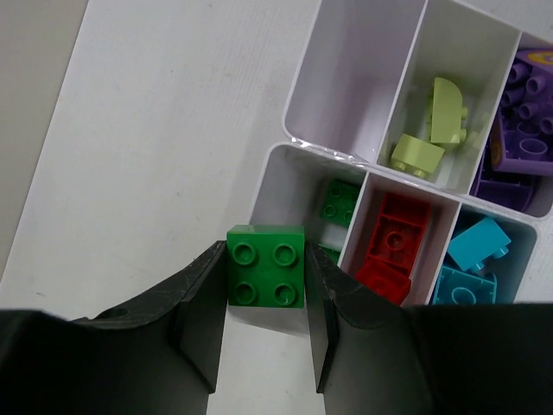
* **the surface at 240,41 distance from viewpoint:** 0.327 m
* **larger camera distance the surface at 484,128 or the surface at 53,118:** the surface at 53,118
* **sensor-to-surface at 123,93 distance:** 0.366 m
* **the surface at 525,371 distance from lens:** 0.030 m
* **the surface at 117,25 camera distance:** 0.372 m
* **estimated 3D distance, the surface at 53,118 to the surface at 123,93:** 0.104 m
* **true distance the surface at 240,41 to the surface at 117,25:** 0.155 m
* **the surface at 212,84 distance from the surface at 484,128:** 0.246 m
